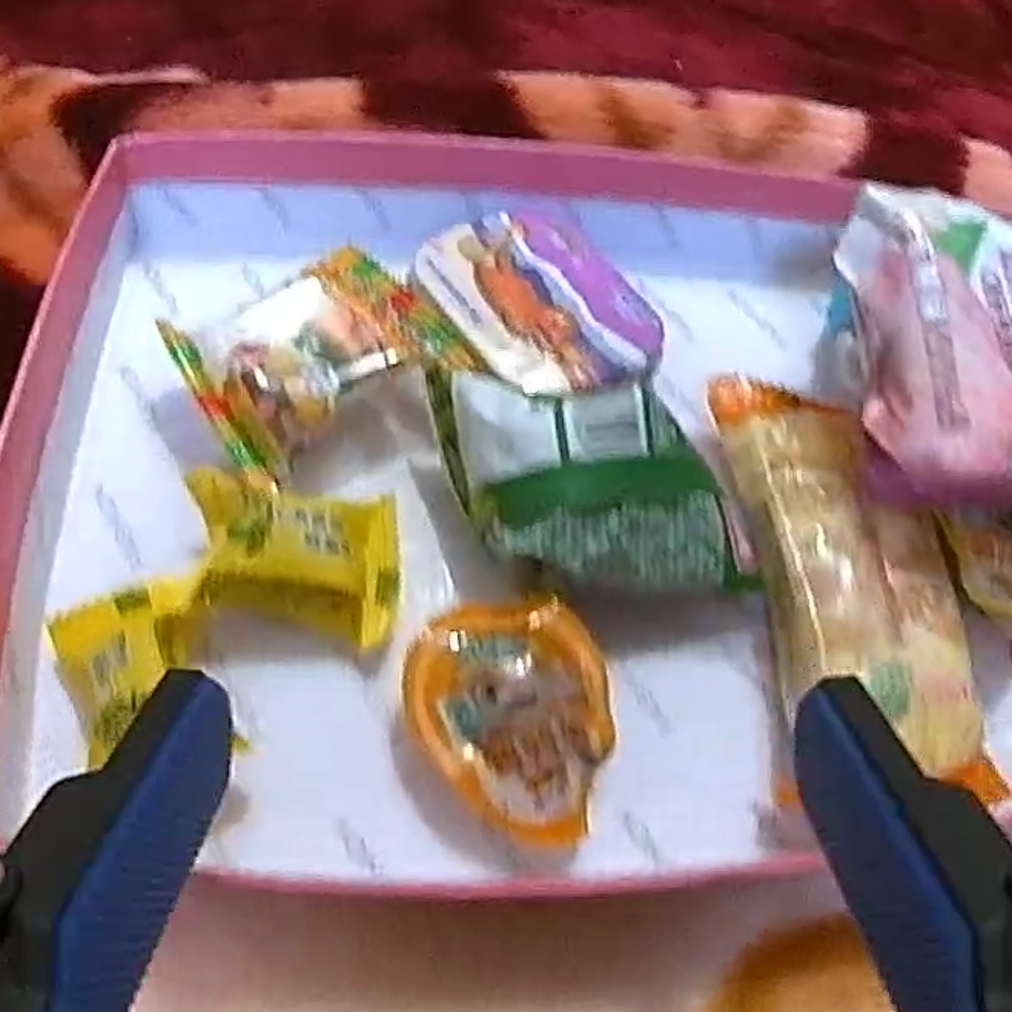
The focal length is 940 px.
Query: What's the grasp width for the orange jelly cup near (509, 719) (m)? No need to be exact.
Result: approx. 0.04 m
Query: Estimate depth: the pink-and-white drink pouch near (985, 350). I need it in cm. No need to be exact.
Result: approx. 18 cm
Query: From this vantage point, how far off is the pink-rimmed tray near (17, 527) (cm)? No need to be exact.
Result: approx. 16 cm
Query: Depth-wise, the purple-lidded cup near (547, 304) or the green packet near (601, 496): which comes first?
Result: the green packet
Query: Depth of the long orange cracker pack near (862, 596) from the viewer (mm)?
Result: approx. 176 mm
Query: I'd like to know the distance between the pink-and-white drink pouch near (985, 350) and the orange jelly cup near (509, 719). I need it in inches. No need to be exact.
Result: approx. 5 in
